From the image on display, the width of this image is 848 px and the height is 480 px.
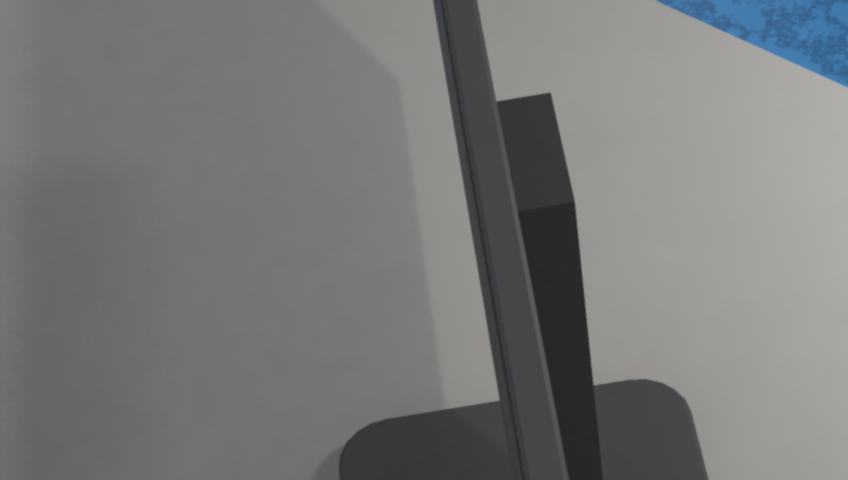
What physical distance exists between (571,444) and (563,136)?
0.353 m

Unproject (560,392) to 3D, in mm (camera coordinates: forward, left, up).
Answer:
(729, -51, -57)

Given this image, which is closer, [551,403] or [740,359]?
[551,403]

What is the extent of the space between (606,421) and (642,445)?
0.073ft

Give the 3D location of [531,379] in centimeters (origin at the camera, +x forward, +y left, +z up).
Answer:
(38.1, -2.1, -2.7)

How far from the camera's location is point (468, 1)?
18.11 inches

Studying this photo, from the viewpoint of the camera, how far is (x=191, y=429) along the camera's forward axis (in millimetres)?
971

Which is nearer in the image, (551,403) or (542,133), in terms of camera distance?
(551,403)

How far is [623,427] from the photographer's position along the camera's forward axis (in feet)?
3.039

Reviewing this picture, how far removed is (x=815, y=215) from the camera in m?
1.016

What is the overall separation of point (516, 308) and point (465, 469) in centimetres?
53.6

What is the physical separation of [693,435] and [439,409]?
12.6 cm

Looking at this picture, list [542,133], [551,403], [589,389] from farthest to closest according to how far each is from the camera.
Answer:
[589,389] → [542,133] → [551,403]

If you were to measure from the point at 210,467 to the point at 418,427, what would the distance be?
0.342 feet

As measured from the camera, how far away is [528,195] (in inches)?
26.03

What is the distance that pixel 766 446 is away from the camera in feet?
3.020

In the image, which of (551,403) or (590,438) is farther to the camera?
(590,438)

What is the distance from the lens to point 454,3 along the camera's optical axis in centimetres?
46.0

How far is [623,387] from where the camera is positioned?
942 millimetres

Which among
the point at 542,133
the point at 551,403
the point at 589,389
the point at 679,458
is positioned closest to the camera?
the point at 551,403

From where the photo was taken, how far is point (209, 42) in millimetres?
1171

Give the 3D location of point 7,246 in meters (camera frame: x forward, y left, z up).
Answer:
(1.075, 0.229, -0.004)

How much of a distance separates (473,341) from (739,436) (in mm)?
144
